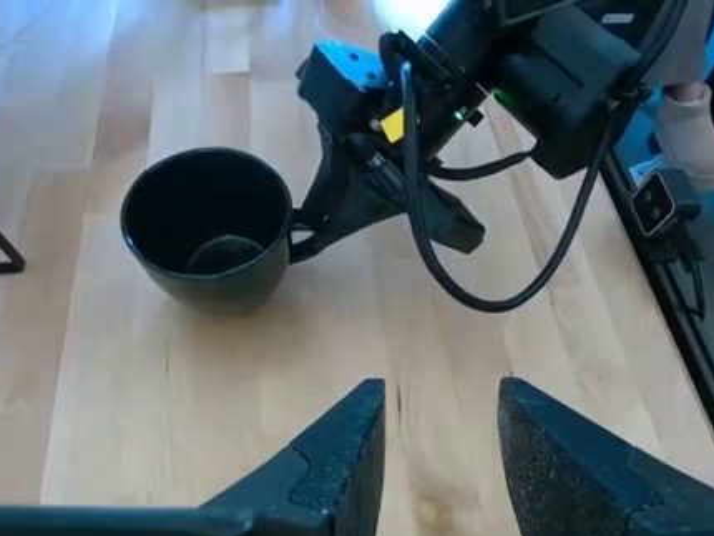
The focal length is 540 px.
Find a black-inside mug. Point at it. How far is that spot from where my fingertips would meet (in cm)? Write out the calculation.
Where the fingertips would meet: at (439, 398), depth ≈ 11.0 cm
Black-inside mug: at (206, 216), depth ≈ 41.8 cm
Forward = object depth - fingertip depth = 41.8 - 11.0 = 30.8 cm
Right of the fingertips ≈ -15.3 cm
Down from the fingertips ≈ -8.8 cm
Total distance = √(forward² + right² + down²) = √(30.8² + (-15.3)² + (-8.8)²) = 35.5 cm
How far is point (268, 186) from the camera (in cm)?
39.3
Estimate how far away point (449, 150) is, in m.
0.52
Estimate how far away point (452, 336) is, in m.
0.42
